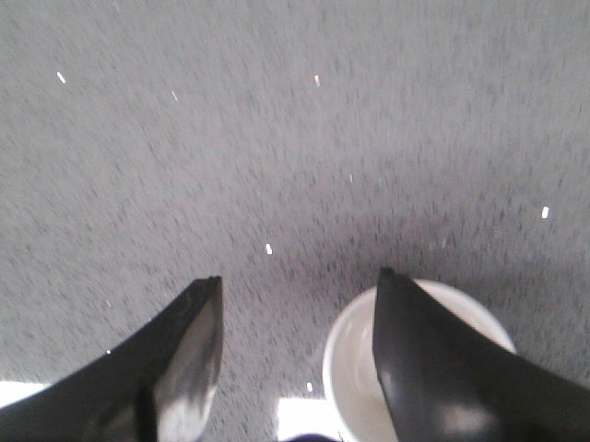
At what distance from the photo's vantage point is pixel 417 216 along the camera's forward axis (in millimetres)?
335

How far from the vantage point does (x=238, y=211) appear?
0.367m

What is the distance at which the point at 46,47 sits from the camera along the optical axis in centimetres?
46.2

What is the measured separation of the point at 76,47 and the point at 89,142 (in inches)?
4.29

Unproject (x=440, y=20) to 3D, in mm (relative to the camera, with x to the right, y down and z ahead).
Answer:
(119, -148, 375)

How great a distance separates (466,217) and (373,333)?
0.231m

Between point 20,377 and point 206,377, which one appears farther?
point 20,377

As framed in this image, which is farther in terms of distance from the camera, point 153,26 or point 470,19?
point 153,26

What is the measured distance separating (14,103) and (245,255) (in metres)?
0.291

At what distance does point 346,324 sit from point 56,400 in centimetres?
20.2

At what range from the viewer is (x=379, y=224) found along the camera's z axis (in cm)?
33.9

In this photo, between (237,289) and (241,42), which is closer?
(237,289)

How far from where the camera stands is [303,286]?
33.9 centimetres

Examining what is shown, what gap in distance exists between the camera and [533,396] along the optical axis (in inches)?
2.60

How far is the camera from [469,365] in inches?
2.95

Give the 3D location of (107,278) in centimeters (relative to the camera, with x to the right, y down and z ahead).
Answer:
(-15.6, 6.5, 37.6)

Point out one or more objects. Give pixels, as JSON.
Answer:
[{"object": "mug", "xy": [354, 354]}]

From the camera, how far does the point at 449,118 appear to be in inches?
13.76
